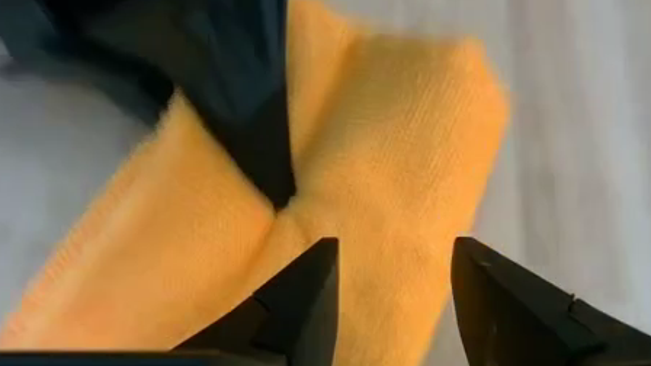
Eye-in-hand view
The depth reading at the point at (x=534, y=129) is 0.17 m.
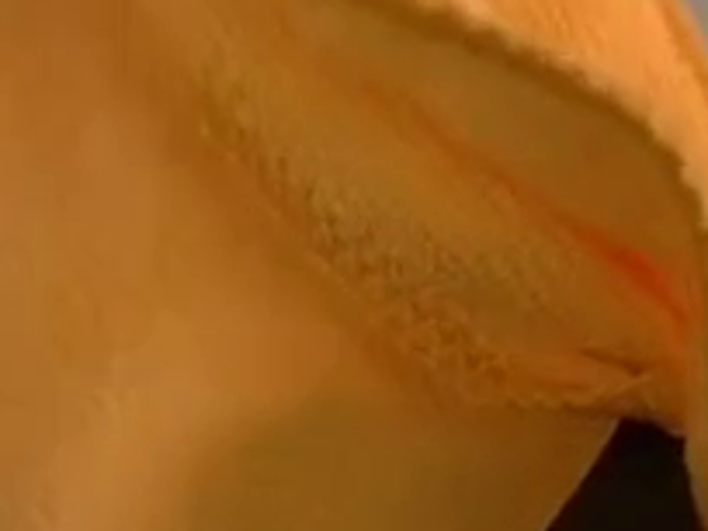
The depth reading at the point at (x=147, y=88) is 0.14 m.
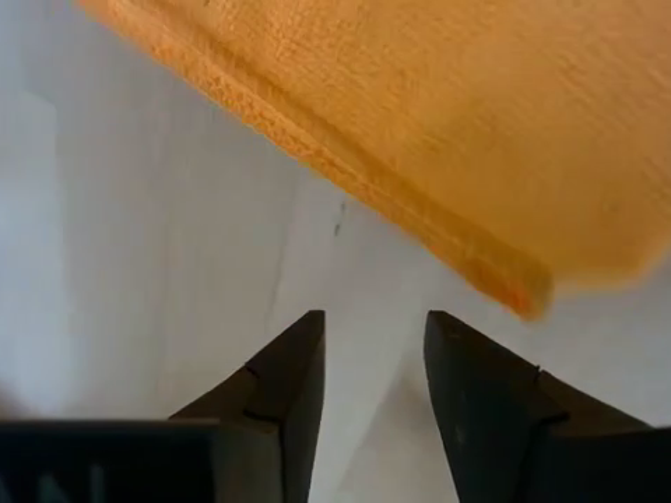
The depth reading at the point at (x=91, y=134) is 0.15 m.
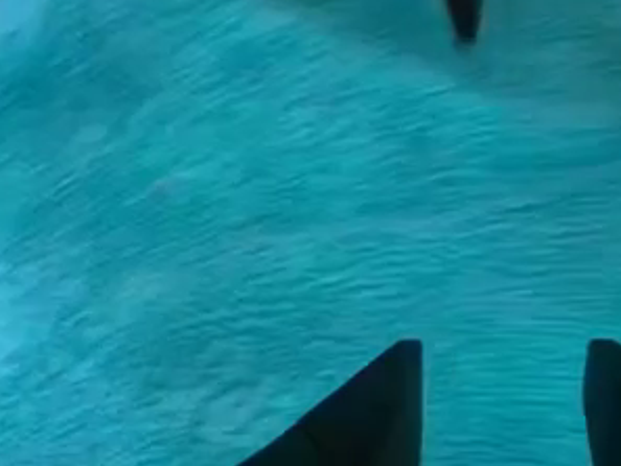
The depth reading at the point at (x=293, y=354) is 0.15 m.
